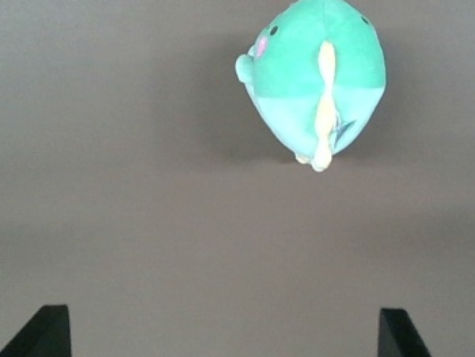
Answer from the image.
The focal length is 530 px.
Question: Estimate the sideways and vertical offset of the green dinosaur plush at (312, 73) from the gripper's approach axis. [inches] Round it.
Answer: Aligning the claw with the green dinosaur plush at (312, 73) in the tool frame takes 2 inches right and 3 inches up.

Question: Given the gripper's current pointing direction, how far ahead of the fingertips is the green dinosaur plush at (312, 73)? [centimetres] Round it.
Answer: Along the gripper's pointing direction, the green dinosaur plush at (312, 73) lies ahead of the fingertips by 22 centimetres.

